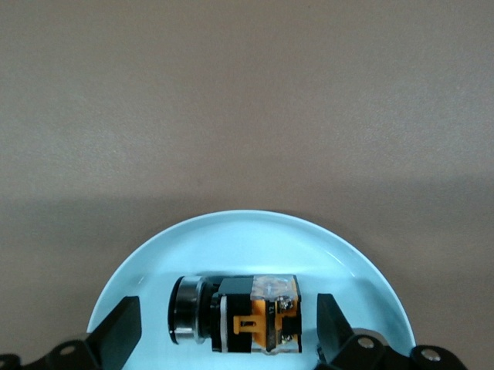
**Question:** Image-space vertical direction needed to move the orange switch at pixel [238, 324] onto the light blue plate at pixel [255, 238]: up or down?
**Answer:** up

**Question:** Name the horizontal side of the light blue plate at pixel [255, 238], as seen in the picture, where the gripper is.
**Answer:** left

